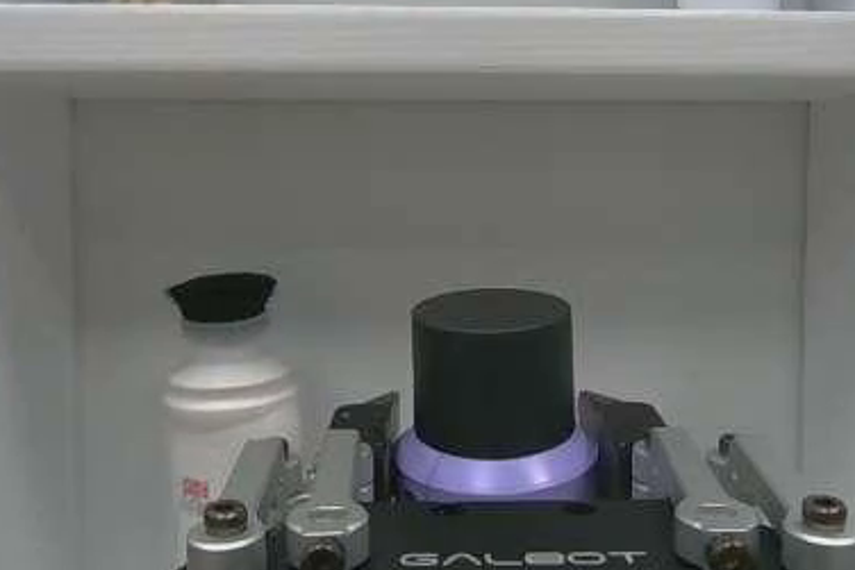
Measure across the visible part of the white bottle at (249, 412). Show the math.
True span ≈ 3.7 cm
Edges: (168, 419), (297, 409)
Apparent span = √((297 − 168)² + (419 − 409)²) = 129 px
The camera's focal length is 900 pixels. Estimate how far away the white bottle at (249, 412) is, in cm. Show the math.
Distance from the camera = focal length × true span ÷ apparent span = 900 × 3.7 ÷ 129 = 25.8 cm
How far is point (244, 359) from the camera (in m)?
0.264
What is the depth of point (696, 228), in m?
0.332
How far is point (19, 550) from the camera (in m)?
0.268
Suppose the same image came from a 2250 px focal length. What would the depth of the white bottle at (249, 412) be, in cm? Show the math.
Distance from the camera = focal length × true span ÷ apparent span = 2250 × 3.7 ÷ 129 = 64.5 cm
